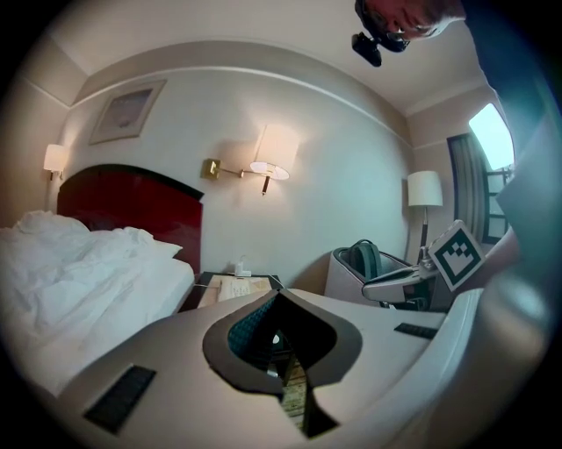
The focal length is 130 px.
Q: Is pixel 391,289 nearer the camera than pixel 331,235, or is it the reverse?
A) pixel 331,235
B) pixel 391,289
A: B) pixel 391,289
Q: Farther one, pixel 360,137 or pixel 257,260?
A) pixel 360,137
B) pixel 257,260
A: A) pixel 360,137
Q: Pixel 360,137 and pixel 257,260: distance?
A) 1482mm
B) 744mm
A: A) 1482mm
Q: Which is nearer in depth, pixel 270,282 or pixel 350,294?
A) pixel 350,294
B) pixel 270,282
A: A) pixel 350,294
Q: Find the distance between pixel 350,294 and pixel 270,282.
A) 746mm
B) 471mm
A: B) 471mm
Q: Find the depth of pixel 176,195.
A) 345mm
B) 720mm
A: B) 720mm
